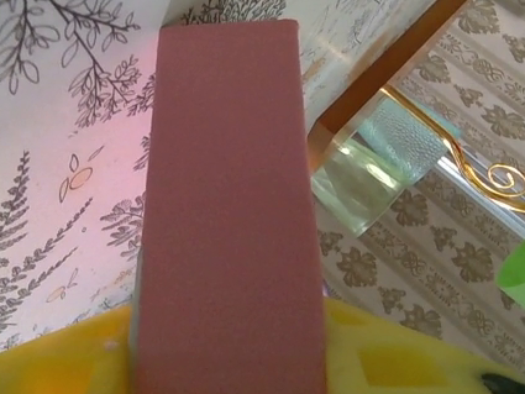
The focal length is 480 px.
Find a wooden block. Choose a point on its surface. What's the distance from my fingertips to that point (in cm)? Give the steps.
Where the fingertips would meet: pixel (222, 325), depth ≈ 9.4 cm
Wooden block: pixel (229, 367), depth ≈ 6.8 cm
Ahead = object depth - fingertip depth = 6.8 - 9.4 = -2.6 cm
Right of the fingertips ≈ 0.0 cm
Down from the fingertips ≈ -0.3 cm
Total distance = sqrt(ahead^2 + right^2 + down^2) = sqrt((-2.6)^2 + 0.0^2 + (-0.3)^2) = 2.6 cm
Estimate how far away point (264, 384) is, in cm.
6.7
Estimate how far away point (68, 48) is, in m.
0.081
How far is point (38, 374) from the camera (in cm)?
7.1
